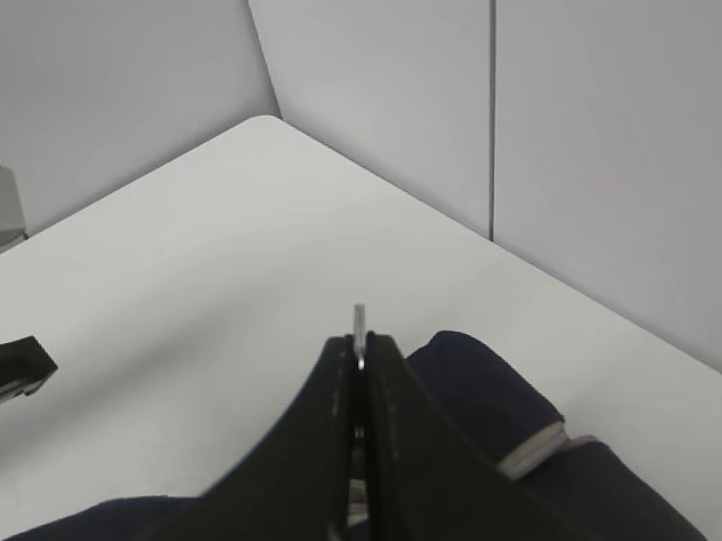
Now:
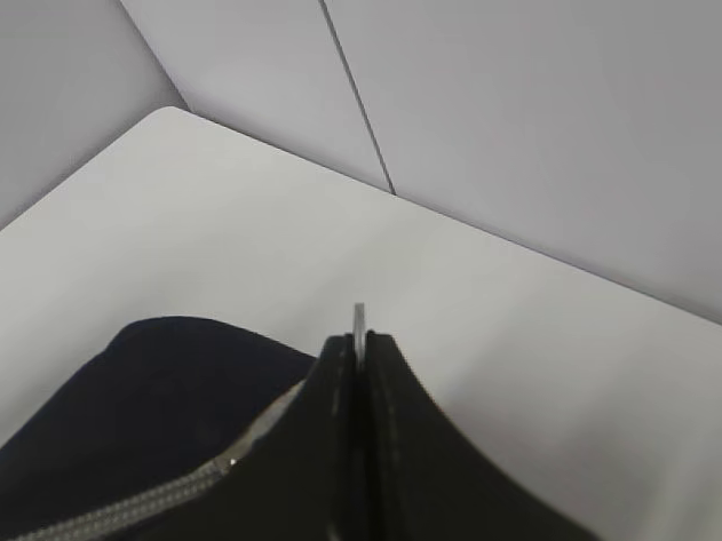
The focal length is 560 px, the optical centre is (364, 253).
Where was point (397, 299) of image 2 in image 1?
[498, 337]
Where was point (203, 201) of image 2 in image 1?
[305, 212]
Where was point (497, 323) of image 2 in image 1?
[591, 375]
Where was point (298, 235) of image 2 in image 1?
[400, 261]
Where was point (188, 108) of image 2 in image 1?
[284, 119]
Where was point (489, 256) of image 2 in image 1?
[584, 315]
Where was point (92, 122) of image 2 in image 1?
[198, 117]
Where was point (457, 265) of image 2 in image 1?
[554, 318]
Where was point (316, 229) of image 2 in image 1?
[418, 259]
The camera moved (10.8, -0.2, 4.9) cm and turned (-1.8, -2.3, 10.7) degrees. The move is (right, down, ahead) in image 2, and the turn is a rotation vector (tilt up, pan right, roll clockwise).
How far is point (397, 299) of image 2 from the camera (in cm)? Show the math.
Same point in image 1: (498, 337)
Lens distortion: small
Corrected for the turn = (498, 337) rotated by (1.8, 2.3, -10.7) degrees = (533, 291)
Parallax in x = 533 − 397 = 136 px
Pixels from centre = 533 − 364 = 169 px
Depth = (focal length × move right − pixels from centre × move ahead) / parallax = (560 × 10.8 − 169 × 4.9) / 136 = (6048 − 828.1) / 136 = 5219.9 / 136 = 38.4 cm
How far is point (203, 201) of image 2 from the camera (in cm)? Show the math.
Same point in image 1: (305, 212)
Lens distortion: small
Corrected for the turn = (305, 212) rotated by (1.8, 2.3, -10.7) degrees = (319, 204)
Parallax in x = 319 − 203 = 116 px
Pixels from centre = 319 − 364 = -45 px
Depth = (focal length × move right − pixels from centre × move ahead) / parallax = (560 × 10.8 − (-45) × 4.9) / 116 = (6048 − (-220.5)) / 116 = 6268.5 / 116 = 54.0 cm
